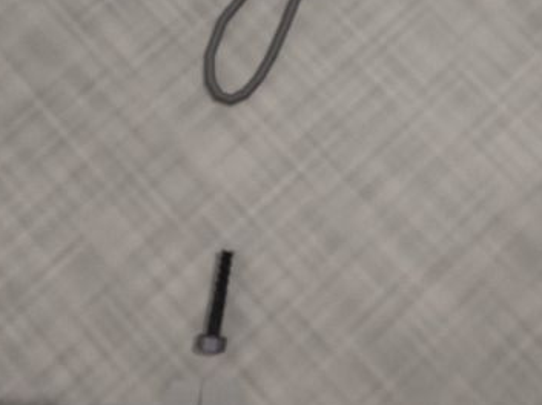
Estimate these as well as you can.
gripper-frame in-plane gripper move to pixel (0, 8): 3.9 inches left, 3.2 inches up.
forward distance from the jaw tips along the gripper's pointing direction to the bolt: 3.9 inches.
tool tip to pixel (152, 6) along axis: 6.1 inches.
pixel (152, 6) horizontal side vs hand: Left.
